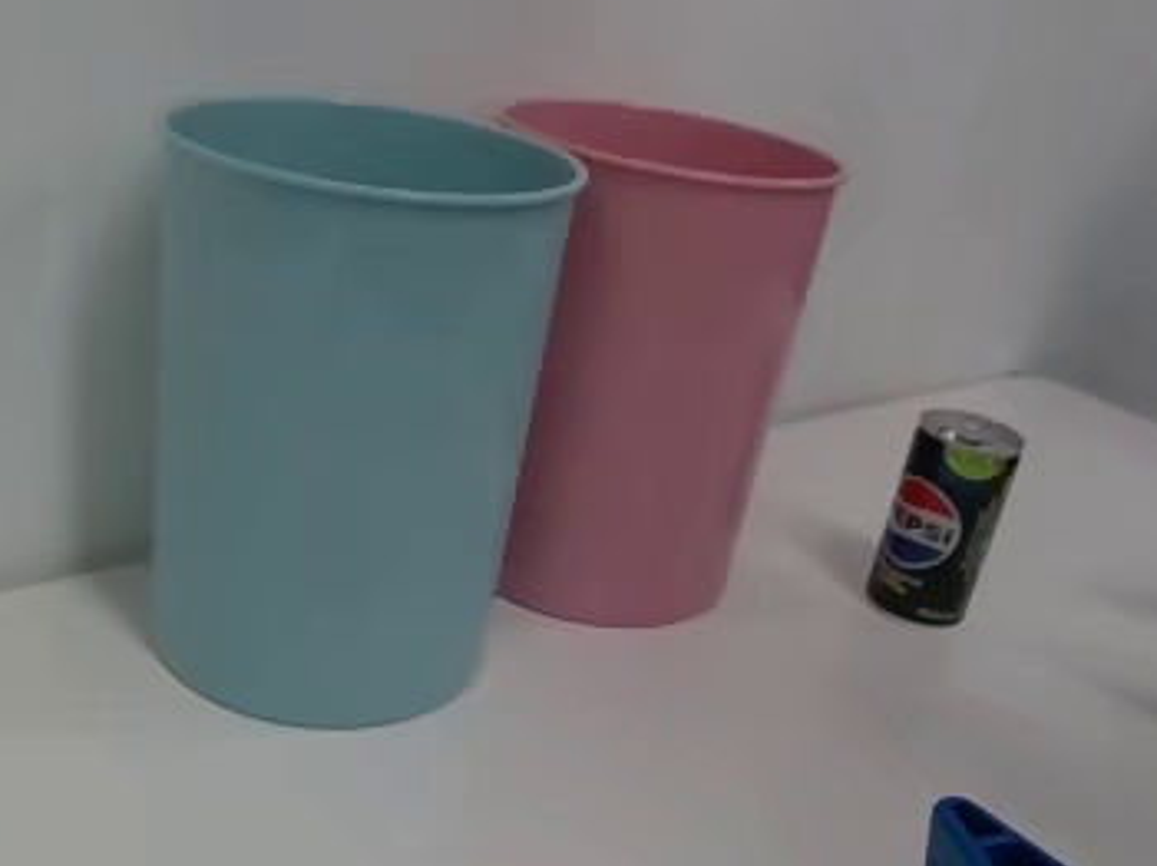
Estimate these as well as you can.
The width across the light blue bin at (x=348, y=361) works out to 14 cm.
The real width of the can at (x=950, y=494) is roughly 5 cm.
At its longest, the light blue bin at (x=348, y=361) measures roughly 27 cm.
The estimated depth of the light blue bin at (x=348, y=361) from the camera is 45 cm.
At full length, the can at (x=950, y=494) measures close to 11 cm.
